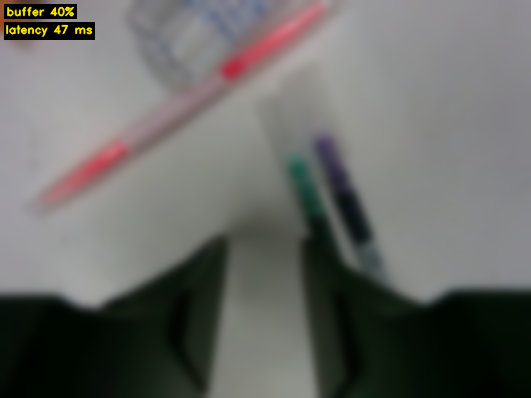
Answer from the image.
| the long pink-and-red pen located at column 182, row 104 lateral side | left |
